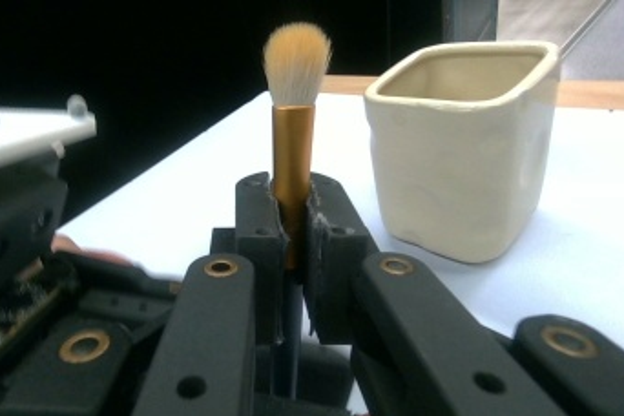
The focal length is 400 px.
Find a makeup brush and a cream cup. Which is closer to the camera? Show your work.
Makeup brush: at (292, 137), depth ≈ 9.8 cm
Cream cup: at (460, 145), depth ≈ 19.3 cm
Compare the depths: 9.8 < 19.3
Closer to the camera: makeup brush
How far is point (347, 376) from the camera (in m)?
0.106
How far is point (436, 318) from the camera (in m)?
0.062
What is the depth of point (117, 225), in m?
0.412
